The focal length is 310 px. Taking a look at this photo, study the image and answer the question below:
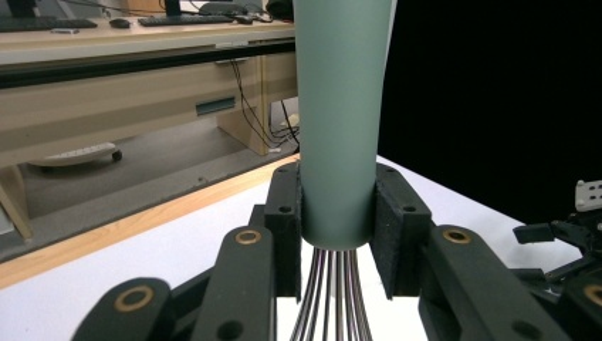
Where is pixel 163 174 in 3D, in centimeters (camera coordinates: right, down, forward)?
(-76.1, 1.8, 170.6)

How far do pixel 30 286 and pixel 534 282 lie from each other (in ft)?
1.89

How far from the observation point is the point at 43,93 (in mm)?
1132

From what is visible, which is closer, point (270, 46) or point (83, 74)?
point (83, 74)

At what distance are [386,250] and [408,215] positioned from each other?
0.01m

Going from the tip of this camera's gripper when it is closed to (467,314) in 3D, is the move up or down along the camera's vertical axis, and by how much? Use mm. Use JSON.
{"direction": "down", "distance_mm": 17}

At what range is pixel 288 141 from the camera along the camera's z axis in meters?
2.02

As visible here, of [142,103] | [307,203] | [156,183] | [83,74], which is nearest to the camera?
[307,203]

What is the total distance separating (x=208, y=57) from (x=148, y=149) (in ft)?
3.56

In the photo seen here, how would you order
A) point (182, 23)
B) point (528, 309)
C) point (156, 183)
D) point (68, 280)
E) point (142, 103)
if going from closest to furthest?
point (528, 309) → point (68, 280) → point (142, 103) → point (182, 23) → point (156, 183)

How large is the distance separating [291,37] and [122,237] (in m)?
1.44

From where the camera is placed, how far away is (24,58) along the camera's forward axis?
39.48 inches

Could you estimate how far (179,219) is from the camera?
470 mm

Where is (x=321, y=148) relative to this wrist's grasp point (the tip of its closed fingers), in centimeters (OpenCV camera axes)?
(-0.4, -1.3, -3.0)

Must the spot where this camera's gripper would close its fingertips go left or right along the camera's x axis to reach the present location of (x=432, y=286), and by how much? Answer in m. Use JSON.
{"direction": "right", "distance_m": 0.021}

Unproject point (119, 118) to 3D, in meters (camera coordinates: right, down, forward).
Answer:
(-0.783, -0.225, 1.324)

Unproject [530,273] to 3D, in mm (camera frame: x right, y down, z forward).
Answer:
(253, 113, 337)

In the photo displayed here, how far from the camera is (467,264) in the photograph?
0.06 metres

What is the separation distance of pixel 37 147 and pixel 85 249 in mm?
1055

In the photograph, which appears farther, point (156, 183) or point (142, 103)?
point (156, 183)

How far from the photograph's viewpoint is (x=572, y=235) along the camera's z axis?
1.154ft

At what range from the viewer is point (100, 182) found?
64.15 inches

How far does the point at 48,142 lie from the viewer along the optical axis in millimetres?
1205

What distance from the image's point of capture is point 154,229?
44.9 centimetres

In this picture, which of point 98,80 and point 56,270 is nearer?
point 56,270

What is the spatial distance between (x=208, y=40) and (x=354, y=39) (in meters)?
1.45

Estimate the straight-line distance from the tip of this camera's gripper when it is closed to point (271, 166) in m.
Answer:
0.54
